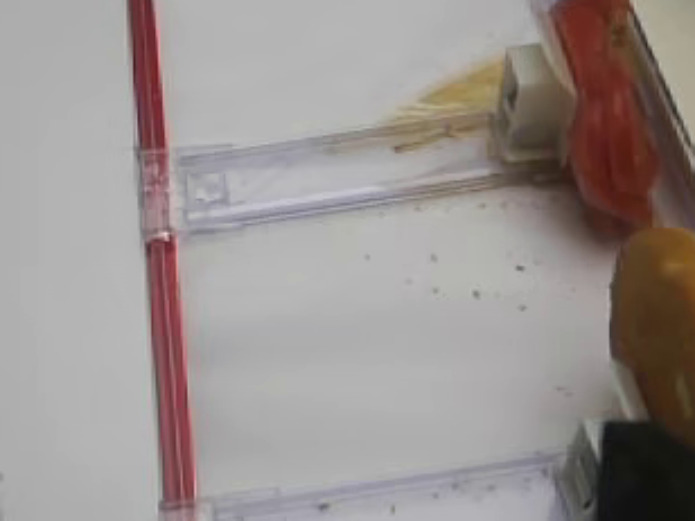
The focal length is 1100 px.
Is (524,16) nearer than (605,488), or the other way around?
(605,488)

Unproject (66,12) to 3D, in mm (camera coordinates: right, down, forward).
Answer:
(-117, -104, 455)

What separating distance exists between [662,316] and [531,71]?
0.120 m

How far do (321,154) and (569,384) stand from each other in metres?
0.125

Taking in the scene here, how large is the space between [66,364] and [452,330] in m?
0.130

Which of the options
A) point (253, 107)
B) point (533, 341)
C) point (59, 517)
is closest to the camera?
point (59, 517)

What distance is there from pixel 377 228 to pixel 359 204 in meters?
0.013

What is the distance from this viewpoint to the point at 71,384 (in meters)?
0.363

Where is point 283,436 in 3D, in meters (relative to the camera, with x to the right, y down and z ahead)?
(-0.021, 0.056, 0.352)

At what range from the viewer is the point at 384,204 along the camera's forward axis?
1.309 feet

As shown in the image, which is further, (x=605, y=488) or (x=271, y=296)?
(x=271, y=296)

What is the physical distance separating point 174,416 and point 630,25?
0.206 m

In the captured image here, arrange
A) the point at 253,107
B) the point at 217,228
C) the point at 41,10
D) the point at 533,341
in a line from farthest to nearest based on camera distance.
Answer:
the point at 41,10
the point at 253,107
the point at 217,228
the point at 533,341

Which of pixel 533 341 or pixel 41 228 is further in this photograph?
pixel 41 228

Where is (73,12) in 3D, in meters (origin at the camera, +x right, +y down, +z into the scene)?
(-0.114, -0.103, 0.455)

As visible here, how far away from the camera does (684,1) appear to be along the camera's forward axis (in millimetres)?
445

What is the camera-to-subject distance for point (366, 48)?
43.9cm

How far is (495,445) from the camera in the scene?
1.142 feet

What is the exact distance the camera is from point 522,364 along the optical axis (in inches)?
14.30

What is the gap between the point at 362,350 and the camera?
1.205 feet

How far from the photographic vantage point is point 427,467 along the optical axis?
34.5cm

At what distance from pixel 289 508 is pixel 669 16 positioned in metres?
0.245

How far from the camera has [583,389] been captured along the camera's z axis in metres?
0.357
